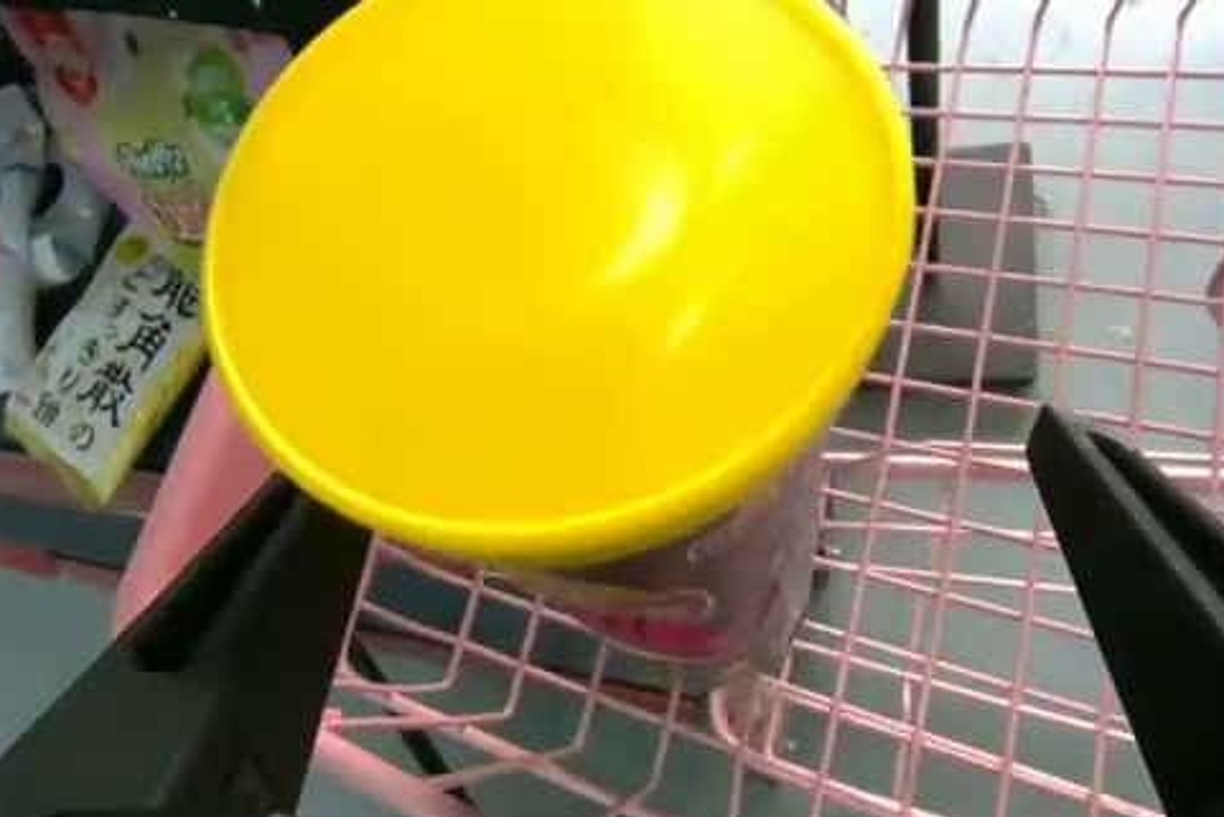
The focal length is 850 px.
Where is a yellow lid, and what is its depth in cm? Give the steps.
Position in the image: (558, 250)
Opposite edges: (204, 282), (899, 282)
Apparent span = 899 − 204 = 695 px
Physical span ≈ 6.9 cm
Distance = focal length × physical span / apparent span = 850 × 6.9 / 695 = 8.4 cm
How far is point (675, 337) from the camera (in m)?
0.077
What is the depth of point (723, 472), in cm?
7.3
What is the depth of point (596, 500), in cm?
7.3
